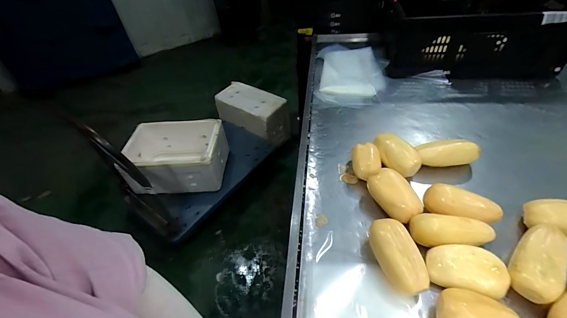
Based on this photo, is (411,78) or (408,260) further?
(411,78)

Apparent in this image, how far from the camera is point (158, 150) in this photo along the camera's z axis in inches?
63.71

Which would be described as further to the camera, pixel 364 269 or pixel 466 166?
pixel 466 166

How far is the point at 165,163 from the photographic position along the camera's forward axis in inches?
53.52

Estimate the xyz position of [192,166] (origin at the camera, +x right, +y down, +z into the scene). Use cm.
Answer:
(-46.2, 3.8, 136.7)

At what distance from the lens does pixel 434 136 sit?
0.823m

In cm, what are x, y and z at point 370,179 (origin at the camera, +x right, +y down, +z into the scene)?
(21.1, 5.0, 65.7)

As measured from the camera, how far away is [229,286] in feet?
4.288

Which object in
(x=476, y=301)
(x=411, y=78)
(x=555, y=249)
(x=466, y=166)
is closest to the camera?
(x=476, y=301)

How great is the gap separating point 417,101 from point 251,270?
107.0 cm

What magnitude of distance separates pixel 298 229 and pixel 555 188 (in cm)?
64.6

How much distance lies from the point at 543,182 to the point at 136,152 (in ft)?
5.643

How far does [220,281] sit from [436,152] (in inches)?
44.30

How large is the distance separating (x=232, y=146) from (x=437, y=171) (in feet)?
4.273

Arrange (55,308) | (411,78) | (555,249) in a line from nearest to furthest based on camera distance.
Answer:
(55,308)
(555,249)
(411,78)

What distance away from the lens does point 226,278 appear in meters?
1.333

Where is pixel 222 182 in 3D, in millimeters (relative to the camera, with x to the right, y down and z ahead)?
(-358, 141, 1592)

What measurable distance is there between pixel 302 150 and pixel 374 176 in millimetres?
228

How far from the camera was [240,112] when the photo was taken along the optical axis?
1810mm

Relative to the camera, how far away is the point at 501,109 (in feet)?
2.930

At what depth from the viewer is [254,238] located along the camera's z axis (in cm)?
147.8

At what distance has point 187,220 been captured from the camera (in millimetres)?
1383

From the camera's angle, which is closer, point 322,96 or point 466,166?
point 466,166
